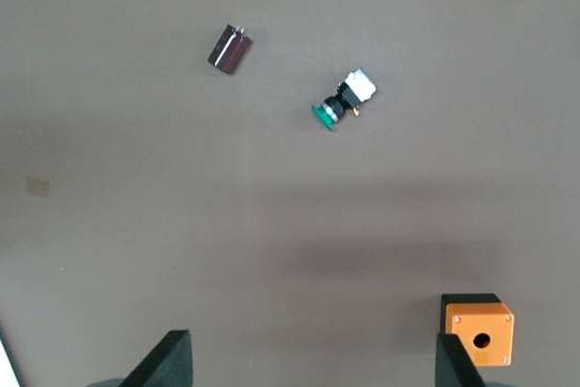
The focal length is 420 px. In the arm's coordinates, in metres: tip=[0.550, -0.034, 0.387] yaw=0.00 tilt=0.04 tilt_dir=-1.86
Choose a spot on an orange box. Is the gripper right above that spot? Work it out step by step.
Orange box: pixel (484, 323)
Spot straight below the gripper: (337, 191)
Offset right in the image ≈ 0.183 m
Offset up in the image ≈ -0.160 m
Image right, in the arm's axes = (cos(yaw), sin(yaw)) = (cos(0.00), sin(0.00)) = (1.000, 0.000)
Image up, in the arm's axes = (-sin(yaw), cos(yaw)) = (0.000, 1.000)
Move = offset right × image right + offset up × image up = 0.183 × (1.000, 0.000) + (-0.160) × (0.000, 1.000) = (0.183, -0.160) m
Target = tip + move = (0.550, -0.034) + (0.183, -0.160) = (0.733, -0.194) m
Distance to move = √(0.183² + (-0.160)²) = 0.243 m
Lined up (within 0.02 m)? 0.243 ≥ 0.02, so no
